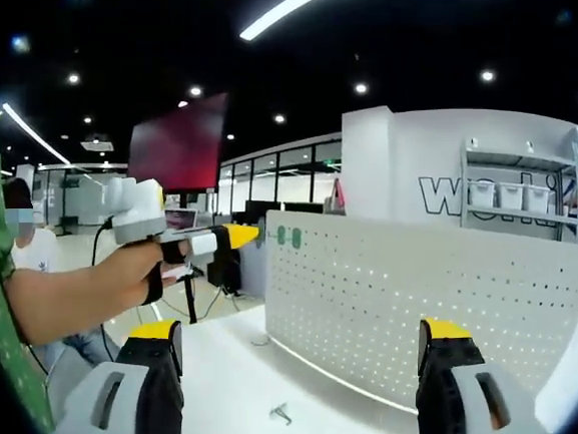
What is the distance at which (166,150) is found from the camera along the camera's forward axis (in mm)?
697

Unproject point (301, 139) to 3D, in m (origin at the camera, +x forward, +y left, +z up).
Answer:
(4.326, -0.244, 1.654)

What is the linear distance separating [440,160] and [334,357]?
2.648 m

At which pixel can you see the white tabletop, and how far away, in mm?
[246,378], 371 mm

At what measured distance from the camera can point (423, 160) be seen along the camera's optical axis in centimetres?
223.3

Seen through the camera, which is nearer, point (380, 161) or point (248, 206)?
point (380, 161)

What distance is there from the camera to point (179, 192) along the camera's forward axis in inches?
26.86

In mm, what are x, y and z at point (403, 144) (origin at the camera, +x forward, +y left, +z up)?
(2428, -1514, 986)

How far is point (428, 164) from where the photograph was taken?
2191 millimetres

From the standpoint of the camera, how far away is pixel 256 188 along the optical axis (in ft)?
17.650

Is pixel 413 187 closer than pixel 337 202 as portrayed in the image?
Yes

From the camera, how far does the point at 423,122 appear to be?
2187 millimetres

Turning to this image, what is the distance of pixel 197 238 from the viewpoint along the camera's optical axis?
0.216m

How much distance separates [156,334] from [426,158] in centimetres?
289.6

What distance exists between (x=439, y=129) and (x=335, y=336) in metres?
2.816

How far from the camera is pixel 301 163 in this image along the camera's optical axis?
442.6 centimetres

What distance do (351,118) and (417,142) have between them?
0.992m

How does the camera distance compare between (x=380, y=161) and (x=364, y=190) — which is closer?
(x=380, y=161)
